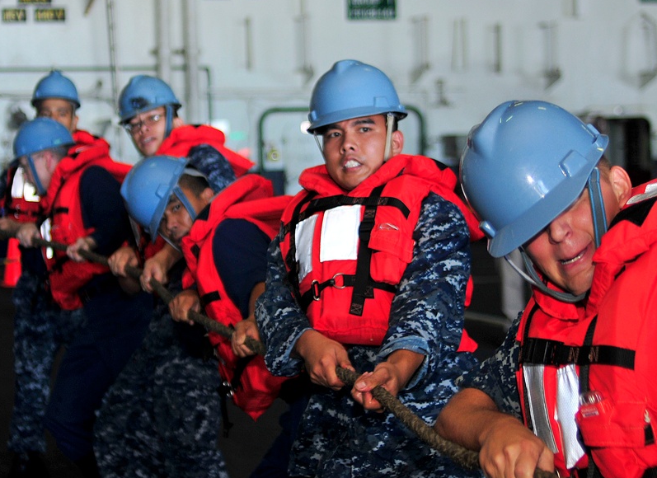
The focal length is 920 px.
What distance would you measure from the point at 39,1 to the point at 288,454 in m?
13.5

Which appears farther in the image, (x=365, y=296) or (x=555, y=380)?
(x=365, y=296)

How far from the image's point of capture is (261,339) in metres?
2.94

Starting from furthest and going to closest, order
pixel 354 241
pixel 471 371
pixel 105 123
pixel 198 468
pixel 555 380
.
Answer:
pixel 105 123, pixel 198 468, pixel 354 241, pixel 471 371, pixel 555 380

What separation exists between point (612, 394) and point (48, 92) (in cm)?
533

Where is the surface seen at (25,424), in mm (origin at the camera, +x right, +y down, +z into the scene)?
(-1661, 1021, 5108)

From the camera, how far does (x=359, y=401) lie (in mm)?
2357

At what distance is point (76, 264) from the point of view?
4742mm

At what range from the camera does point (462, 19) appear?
53.7 ft

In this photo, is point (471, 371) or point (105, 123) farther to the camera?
point (105, 123)

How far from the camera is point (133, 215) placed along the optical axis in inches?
156

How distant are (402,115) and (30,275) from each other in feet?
9.73

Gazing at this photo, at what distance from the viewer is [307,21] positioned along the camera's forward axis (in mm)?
15718

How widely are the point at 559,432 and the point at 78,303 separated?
11.6 feet

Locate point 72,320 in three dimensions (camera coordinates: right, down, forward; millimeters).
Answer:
(-1364, 434, 4962)

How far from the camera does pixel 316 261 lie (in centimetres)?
271

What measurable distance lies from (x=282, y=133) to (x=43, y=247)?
10814 millimetres

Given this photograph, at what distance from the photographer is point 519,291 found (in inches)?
307

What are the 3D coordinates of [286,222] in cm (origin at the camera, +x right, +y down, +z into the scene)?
(-14, -5, 298)

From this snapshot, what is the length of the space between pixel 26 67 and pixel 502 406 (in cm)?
1442

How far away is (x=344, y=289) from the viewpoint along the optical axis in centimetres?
264

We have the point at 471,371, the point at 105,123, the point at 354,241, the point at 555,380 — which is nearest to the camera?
the point at 555,380
